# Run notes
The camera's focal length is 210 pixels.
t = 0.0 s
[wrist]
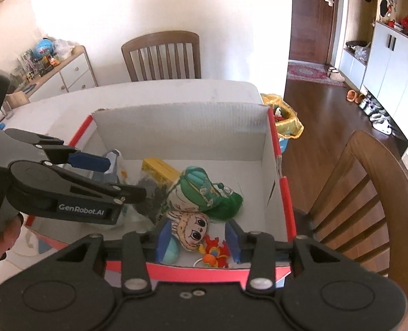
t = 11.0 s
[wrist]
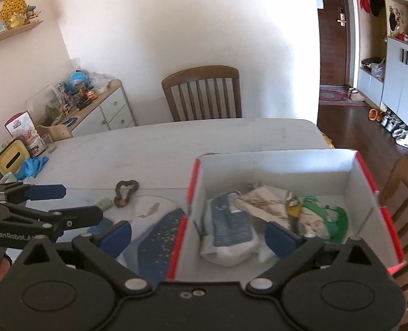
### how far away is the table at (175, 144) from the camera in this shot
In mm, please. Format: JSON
{"value_mm": 593}

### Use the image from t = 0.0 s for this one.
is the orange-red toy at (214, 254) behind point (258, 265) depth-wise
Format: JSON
{"value": true}

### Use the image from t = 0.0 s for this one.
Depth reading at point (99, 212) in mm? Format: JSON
{"value_mm": 130}

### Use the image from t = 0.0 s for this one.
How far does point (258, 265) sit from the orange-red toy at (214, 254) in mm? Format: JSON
{"value_mm": 179}

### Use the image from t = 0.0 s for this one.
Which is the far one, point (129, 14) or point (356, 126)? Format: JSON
{"value": "point (356, 126)"}

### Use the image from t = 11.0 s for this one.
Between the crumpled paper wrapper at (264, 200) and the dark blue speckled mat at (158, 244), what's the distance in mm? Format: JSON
{"value_mm": 201}

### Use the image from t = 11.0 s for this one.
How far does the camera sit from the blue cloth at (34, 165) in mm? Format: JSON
{"value_mm": 651}

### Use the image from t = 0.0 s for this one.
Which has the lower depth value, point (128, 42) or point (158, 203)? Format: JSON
{"value": "point (158, 203)"}

